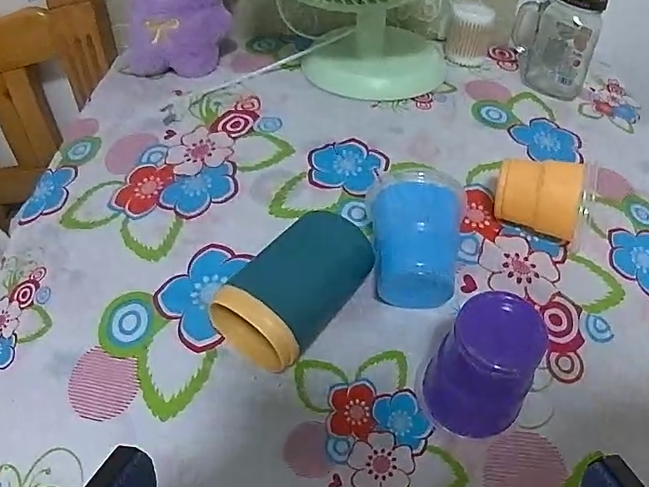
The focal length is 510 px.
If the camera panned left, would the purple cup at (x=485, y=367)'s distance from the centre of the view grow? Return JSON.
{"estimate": "yes"}

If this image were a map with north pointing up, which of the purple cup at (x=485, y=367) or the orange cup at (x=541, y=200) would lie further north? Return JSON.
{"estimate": "the orange cup"}

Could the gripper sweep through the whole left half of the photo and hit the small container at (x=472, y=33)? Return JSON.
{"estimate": "no"}

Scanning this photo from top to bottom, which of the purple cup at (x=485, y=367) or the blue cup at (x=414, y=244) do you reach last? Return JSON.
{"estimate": "the purple cup"}

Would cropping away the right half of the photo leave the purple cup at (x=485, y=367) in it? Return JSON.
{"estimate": "no"}

